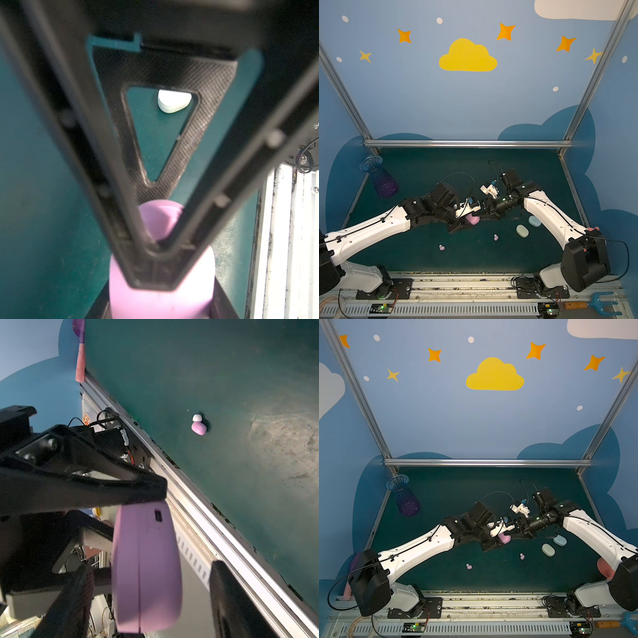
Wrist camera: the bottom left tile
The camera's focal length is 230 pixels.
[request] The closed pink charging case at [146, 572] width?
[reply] 2.8 centimeters.
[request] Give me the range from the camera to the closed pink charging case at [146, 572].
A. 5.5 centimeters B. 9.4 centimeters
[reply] B
